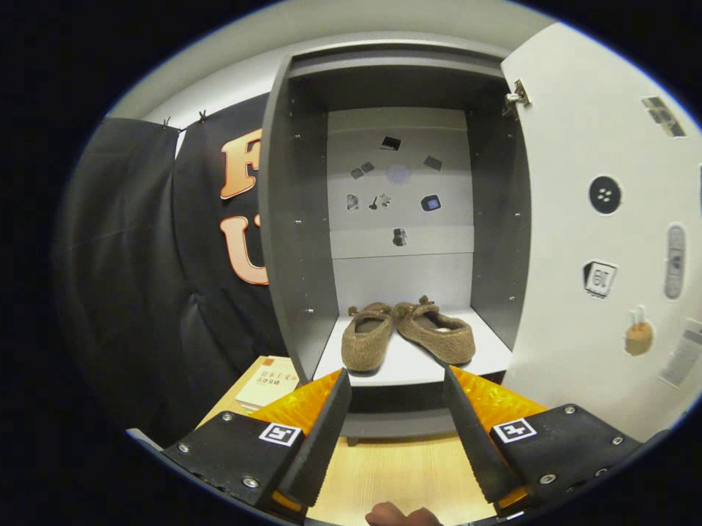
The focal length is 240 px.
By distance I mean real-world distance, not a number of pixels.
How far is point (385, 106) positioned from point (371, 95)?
8.1 cm

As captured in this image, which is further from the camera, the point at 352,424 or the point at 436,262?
the point at 436,262

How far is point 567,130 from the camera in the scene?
12.7 cm

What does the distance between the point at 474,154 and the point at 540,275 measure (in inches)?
15.05

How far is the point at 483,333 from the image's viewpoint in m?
0.40

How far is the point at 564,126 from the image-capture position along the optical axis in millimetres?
130

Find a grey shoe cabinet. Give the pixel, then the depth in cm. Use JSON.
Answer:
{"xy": [292, 219], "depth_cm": 33.8}

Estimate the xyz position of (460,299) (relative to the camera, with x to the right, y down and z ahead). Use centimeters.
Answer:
(27.1, 10.4, 54.8)

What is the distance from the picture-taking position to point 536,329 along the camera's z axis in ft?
0.75

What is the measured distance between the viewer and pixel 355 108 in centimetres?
49.2

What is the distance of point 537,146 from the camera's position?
0.19 m

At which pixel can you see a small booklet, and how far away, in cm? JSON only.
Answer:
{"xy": [269, 381], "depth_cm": 58.0}

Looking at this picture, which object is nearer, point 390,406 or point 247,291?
point 390,406

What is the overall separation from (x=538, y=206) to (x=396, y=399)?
53.1cm

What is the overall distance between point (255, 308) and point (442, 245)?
722 mm

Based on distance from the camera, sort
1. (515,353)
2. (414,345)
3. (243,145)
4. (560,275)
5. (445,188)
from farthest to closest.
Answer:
(243,145), (445,188), (414,345), (515,353), (560,275)

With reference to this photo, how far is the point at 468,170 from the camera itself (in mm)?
490

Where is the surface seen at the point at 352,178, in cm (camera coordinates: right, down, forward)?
(-0.4, -22.8, 53.5)

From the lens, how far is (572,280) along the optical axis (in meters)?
0.17
